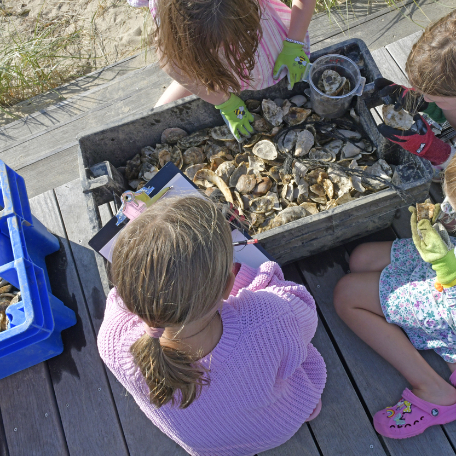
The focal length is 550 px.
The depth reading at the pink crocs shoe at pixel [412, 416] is 108.4 cm.
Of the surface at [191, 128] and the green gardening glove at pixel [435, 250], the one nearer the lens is the green gardening glove at pixel [435, 250].
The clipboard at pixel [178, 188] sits 109.1 cm from the camera.
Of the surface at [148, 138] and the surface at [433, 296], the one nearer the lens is the surface at [433, 296].
